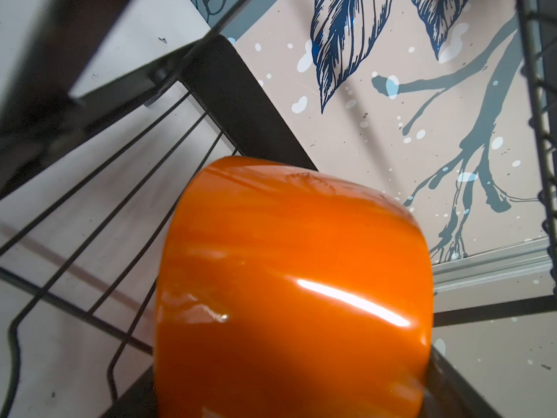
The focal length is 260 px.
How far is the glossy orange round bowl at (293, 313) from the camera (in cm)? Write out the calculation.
Physical size ≈ 7.4 cm
Edge pixels: (157, 293), (432, 293)
Apparent size = 432 - 157 = 275 px
Depth = focal length × physical size / apparent size = 260 × 7.4 / 275 = 7.0 cm
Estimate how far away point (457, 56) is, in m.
0.330
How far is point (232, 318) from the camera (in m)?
0.063
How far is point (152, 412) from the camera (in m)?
0.061
